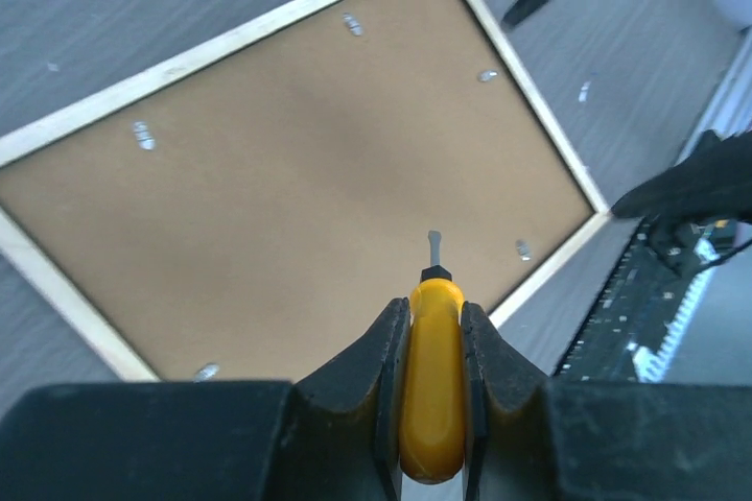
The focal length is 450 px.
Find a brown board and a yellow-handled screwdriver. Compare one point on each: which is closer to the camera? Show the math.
Brown board: pixel (235, 239), depth ≈ 35.0 cm
Yellow-handled screwdriver: pixel (431, 422), depth ≈ 9.7 cm
Comparison: 9.7 < 35.0
Answer: yellow-handled screwdriver
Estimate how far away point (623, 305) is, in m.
0.52
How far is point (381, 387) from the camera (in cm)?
7.6
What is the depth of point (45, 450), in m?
0.03
